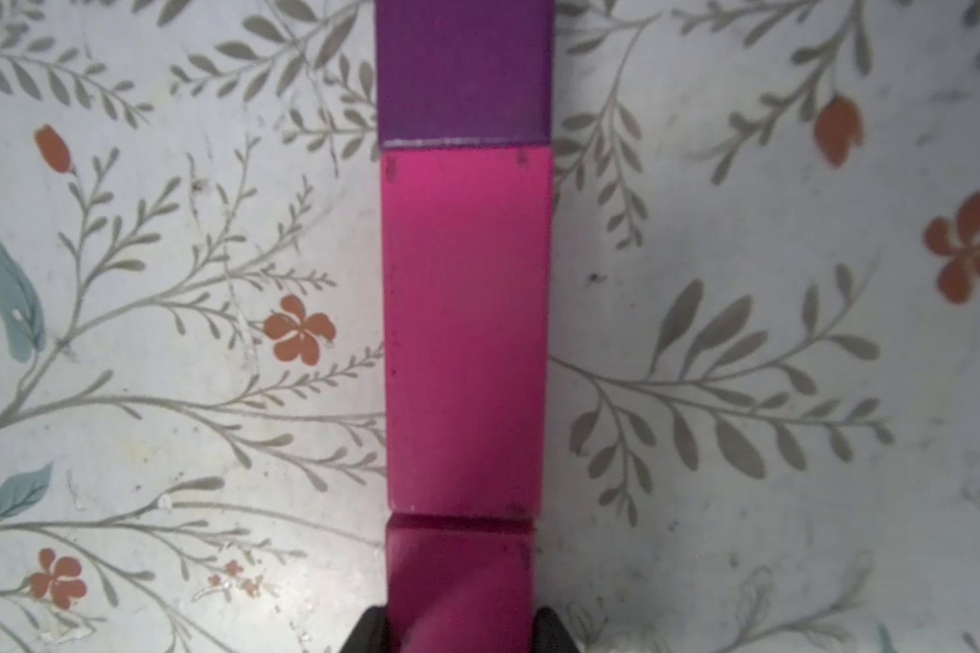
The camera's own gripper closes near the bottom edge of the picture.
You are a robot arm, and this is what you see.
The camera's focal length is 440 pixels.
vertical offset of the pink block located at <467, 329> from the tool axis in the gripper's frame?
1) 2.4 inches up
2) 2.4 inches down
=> 1
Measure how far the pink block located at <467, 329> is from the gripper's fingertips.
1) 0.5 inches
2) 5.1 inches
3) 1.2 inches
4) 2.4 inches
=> 4
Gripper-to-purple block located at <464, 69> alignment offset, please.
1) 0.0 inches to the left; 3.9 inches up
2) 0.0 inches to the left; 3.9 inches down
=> 1
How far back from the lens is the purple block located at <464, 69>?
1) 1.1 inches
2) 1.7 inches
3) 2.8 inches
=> 3
